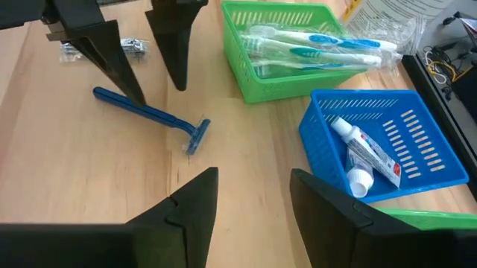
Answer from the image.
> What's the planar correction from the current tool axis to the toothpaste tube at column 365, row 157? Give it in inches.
5.4 right and 2.6 down
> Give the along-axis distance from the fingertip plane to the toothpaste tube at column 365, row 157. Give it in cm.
15.4
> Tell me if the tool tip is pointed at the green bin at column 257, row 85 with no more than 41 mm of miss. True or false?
True
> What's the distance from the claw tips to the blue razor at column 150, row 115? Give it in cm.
15.4
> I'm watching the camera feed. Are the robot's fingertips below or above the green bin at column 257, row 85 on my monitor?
Below
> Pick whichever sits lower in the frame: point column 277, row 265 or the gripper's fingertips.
Point column 277, row 265
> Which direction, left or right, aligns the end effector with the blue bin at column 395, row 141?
right
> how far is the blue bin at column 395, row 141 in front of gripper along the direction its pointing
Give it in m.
0.184
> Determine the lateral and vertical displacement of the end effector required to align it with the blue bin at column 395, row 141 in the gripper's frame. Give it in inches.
7.4 right and 2.3 down
